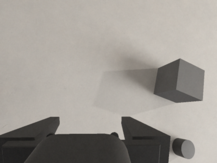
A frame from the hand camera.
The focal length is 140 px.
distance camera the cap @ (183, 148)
about 21 centimeters
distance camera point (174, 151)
about 22 centimeters
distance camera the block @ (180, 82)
about 19 centimeters
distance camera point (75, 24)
about 21 centimeters
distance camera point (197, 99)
about 20 centimeters
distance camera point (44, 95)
about 18 centimeters
